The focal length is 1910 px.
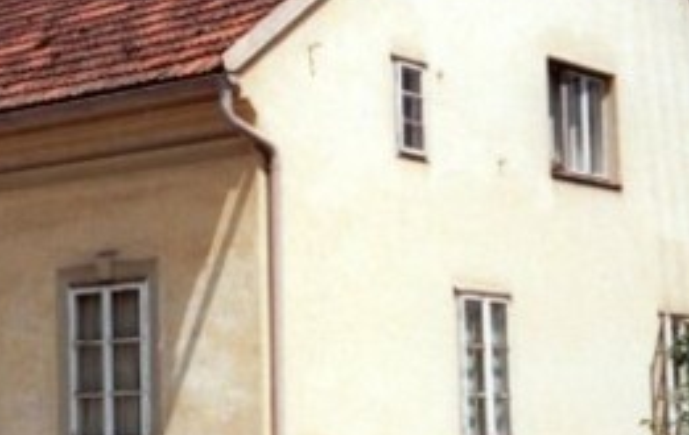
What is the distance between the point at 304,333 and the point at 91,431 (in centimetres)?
238

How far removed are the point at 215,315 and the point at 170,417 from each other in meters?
1.05

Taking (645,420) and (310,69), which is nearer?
(310,69)

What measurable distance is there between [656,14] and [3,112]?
8853 millimetres

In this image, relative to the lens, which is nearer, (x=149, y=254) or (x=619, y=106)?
(x=149, y=254)

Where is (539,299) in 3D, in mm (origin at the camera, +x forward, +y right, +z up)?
(20227, 2021, -852)

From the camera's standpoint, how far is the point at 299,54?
56.9 feet

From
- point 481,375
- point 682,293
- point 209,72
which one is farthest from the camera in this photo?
point 682,293

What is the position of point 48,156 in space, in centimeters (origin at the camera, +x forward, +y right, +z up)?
(1810, -282, 58)

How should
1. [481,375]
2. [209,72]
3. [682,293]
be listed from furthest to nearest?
[682,293] > [481,375] > [209,72]

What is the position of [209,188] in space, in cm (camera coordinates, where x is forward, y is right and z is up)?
(1694, -119, 26)

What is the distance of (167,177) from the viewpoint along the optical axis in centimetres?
1724

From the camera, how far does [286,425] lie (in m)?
16.5

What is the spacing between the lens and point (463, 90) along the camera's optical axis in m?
19.5

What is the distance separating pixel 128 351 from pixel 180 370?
691 mm

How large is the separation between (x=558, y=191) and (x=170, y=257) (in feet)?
17.6

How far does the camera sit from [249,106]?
1674 centimetres

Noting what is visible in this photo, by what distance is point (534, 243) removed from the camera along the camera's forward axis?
798 inches

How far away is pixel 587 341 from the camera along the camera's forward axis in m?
20.9

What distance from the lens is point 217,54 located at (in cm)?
1653

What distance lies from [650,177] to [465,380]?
16.1 ft

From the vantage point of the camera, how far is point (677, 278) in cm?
2288
